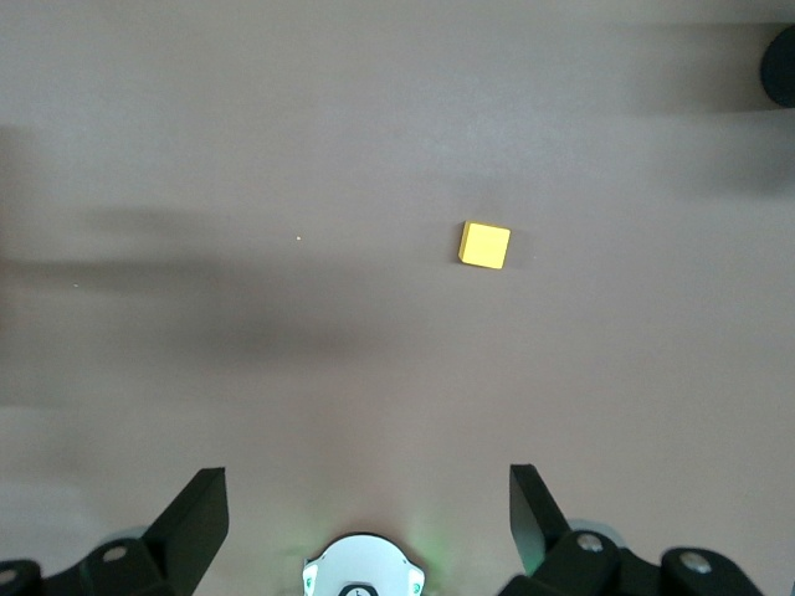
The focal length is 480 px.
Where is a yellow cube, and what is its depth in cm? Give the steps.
Location: (485, 242)
Edges: (461, 240), (506, 249)
Size in pixels = √((506 − 461)² + (249 − 240)²) = 46 px
Actual size ≈ 5.6 cm
Distance from the camera = focal length × actual size / size in pixels = 480 × 5.6 / 46 = 58.4 cm
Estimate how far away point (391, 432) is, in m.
0.695
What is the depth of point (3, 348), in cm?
67.6
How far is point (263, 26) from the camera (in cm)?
57.4
